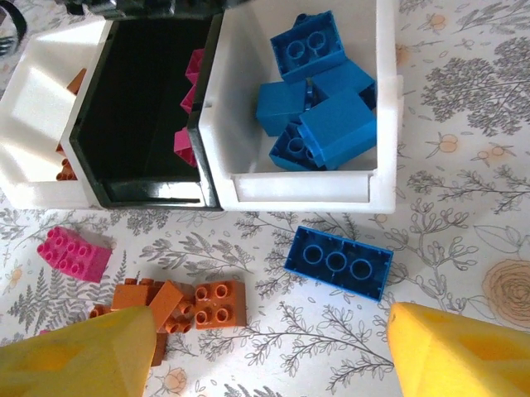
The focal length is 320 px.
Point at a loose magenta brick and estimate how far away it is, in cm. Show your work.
Location: (73, 252)
Edges: (64, 273), (81, 237)
Size in the image = √((81 − 64)² + (273 − 237)²) = 40 px
Actual size ≈ 3.4 cm
Distance from the camera = focal length × actual size ÷ size in the image = 320 × 3.4 ÷ 40 = 27.2 cm
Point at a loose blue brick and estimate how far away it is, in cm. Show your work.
Location: (335, 263)
Edges: (290, 248), (387, 277)
Size in the image = √((387 − 290)² + (277 − 248)²) = 101 px
Actual size ≈ 6.3 cm
Distance from the camera = focal length × actual size ÷ size in the image = 320 × 6.3 ÷ 101 = 20.0 cm
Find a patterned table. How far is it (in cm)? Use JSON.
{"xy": [463, 166], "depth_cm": 22.1}
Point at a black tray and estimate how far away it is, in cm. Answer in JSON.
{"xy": [142, 192], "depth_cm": 26.2}
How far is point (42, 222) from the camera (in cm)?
35.0
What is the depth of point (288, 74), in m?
0.243
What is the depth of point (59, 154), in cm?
34.8
